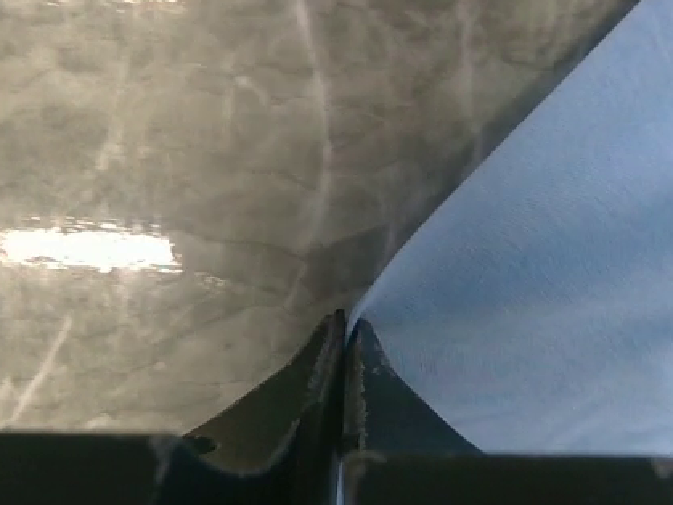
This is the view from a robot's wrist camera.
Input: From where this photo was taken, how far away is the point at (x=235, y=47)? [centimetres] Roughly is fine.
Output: The depth is 13 centimetres.
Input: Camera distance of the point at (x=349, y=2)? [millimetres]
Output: The camera is 127 millimetres from the point at (x=349, y=2).
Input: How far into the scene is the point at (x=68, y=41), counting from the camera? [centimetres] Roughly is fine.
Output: Somewhere near 13 centimetres.
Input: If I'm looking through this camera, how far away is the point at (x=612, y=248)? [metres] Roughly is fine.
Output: Looks like 0.15 metres.
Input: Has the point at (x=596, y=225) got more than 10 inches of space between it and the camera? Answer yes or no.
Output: no
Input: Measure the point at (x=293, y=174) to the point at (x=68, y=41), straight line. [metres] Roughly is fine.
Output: It's about 0.05 metres.
